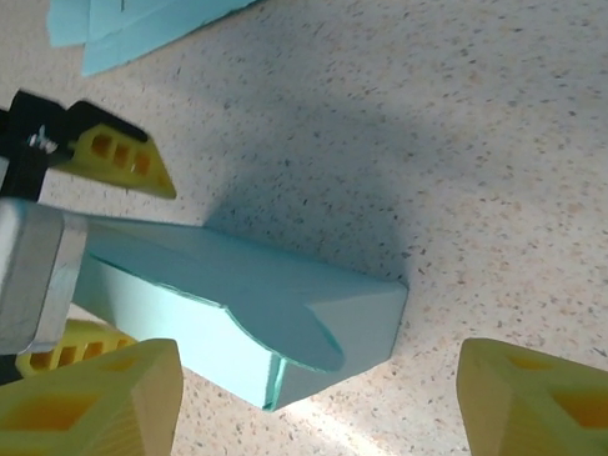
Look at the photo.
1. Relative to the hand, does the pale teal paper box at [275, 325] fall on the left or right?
left
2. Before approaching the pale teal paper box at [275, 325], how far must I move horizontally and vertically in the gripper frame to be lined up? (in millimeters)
left: 13, down: 35
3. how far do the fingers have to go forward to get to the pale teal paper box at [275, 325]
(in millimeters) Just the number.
48
